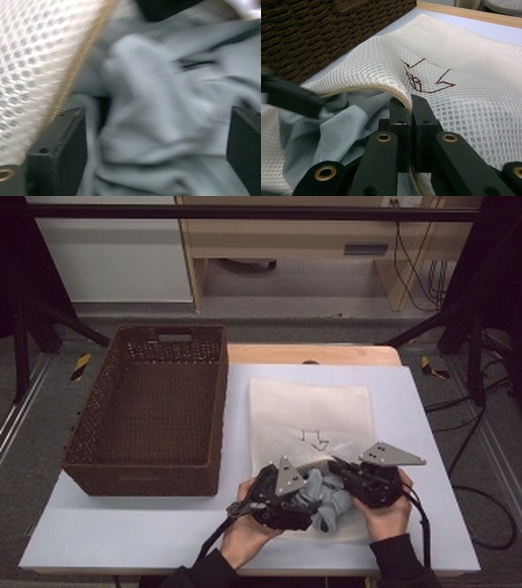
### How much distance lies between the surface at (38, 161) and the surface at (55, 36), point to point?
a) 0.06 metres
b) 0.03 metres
a

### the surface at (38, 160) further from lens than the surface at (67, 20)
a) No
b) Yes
a

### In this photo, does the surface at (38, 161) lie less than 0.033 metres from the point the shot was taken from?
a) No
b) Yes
a

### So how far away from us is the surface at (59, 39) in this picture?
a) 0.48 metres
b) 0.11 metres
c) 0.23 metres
b

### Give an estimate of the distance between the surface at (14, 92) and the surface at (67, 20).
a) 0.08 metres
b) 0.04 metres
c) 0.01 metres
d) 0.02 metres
b

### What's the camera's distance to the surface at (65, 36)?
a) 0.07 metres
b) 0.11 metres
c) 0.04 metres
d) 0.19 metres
b

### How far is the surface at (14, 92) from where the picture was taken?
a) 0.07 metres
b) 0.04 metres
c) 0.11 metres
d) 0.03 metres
c

